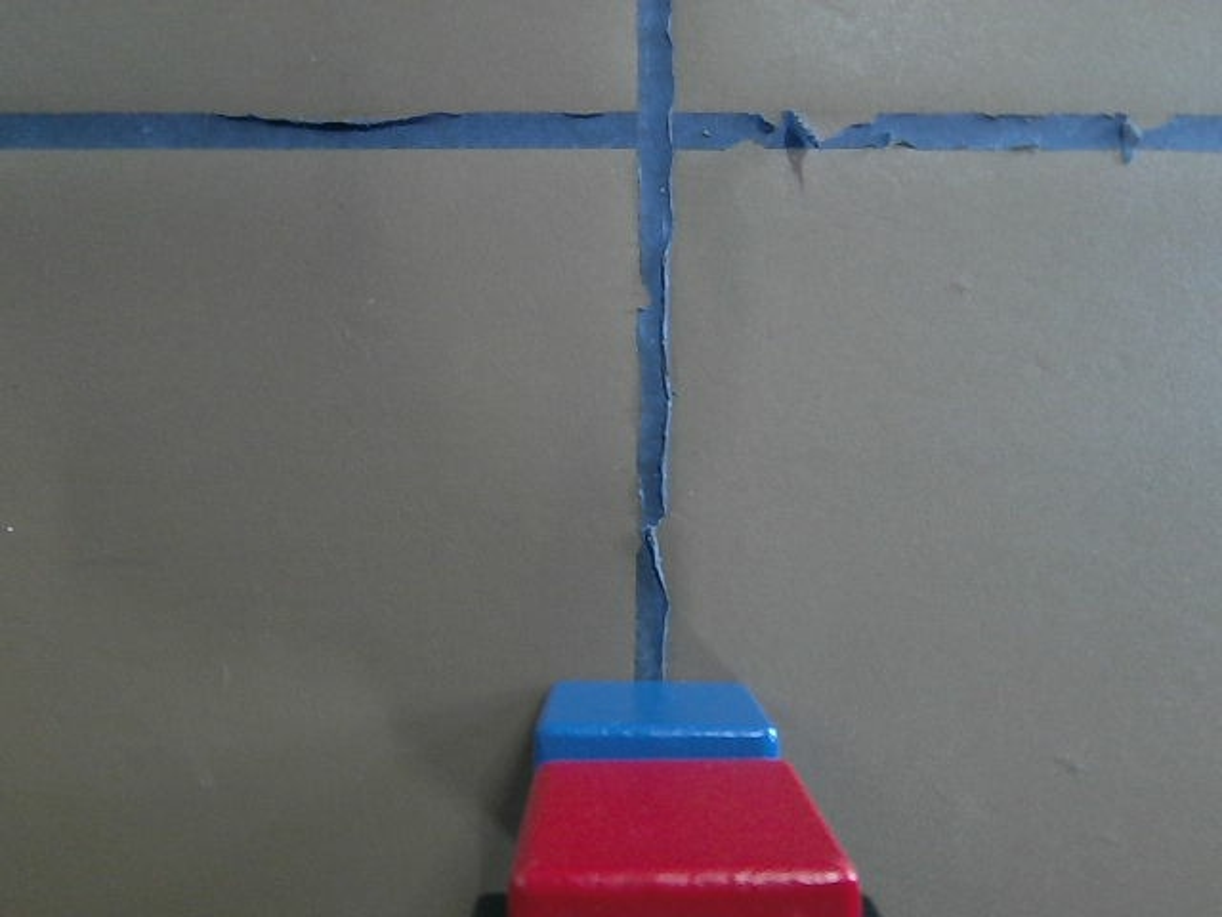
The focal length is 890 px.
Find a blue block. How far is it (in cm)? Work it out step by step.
Position in the image: (653, 719)
Edge pixels: (537, 727), (766, 716)
Size in the image = √((766 − 537)² + (727 − 716)²) = 229 px
Real size ≈ 5.0 cm
Depth = focal length × real size / size in the image = 890 × 5.0 / 229 = 19.4 cm
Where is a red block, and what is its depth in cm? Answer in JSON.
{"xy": [686, 841], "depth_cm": 14.2}
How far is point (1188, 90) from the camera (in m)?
0.236
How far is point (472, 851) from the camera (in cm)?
22.6
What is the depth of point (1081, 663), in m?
0.229
